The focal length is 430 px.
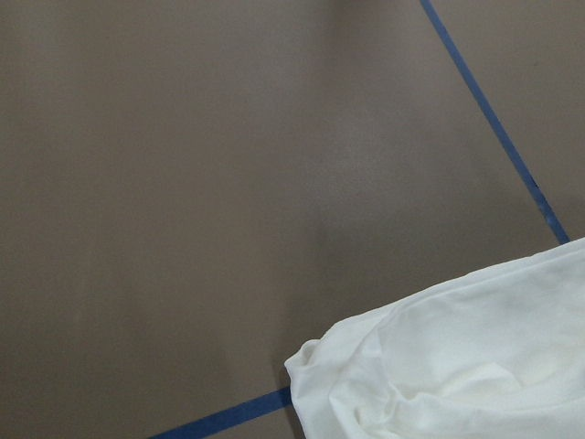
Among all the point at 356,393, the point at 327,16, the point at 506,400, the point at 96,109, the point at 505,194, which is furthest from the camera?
the point at 327,16

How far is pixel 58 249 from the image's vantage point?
26.0 cm

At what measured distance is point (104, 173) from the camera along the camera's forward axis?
0.926 ft

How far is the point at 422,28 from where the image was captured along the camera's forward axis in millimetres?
376

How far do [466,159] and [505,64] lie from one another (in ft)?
0.38

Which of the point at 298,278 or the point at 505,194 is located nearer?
the point at 298,278

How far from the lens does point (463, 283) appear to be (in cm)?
28.4

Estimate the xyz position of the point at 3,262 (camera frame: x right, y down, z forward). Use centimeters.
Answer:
(-17.3, 2.4, 25.2)

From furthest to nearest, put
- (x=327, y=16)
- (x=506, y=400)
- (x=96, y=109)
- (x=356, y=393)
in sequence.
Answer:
(x=327, y=16) → (x=96, y=109) → (x=506, y=400) → (x=356, y=393)

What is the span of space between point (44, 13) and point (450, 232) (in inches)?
13.62

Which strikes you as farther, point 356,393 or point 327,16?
point 327,16

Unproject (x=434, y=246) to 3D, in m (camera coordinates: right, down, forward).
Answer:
(0.099, 0.017, 0.297)

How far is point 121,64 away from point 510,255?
31.6 cm

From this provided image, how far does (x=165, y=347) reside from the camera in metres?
0.25

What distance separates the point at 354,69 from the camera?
345 millimetres

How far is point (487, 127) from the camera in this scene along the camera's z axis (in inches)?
13.60

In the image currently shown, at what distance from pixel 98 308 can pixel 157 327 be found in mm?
37

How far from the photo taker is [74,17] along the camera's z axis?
32.5cm

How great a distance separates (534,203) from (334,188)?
157 mm

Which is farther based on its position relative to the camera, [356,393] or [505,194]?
[505,194]

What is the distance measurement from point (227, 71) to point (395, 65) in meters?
0.14

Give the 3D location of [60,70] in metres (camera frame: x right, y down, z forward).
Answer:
(-0.168, -0.109, 0.307)

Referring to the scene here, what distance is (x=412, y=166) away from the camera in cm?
31.9
